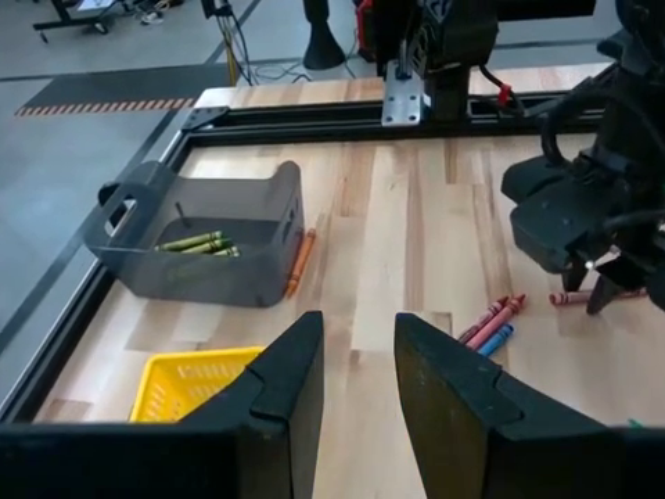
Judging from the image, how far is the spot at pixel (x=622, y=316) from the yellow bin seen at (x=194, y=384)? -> ~14.3 inches
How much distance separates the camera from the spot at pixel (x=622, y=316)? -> ~15.1 inches
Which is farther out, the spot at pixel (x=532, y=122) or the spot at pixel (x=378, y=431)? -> The spot at pixel (x=532, y=122)
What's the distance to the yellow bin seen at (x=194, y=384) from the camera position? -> ~14.2 inches
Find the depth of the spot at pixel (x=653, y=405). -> ~13.0 inches
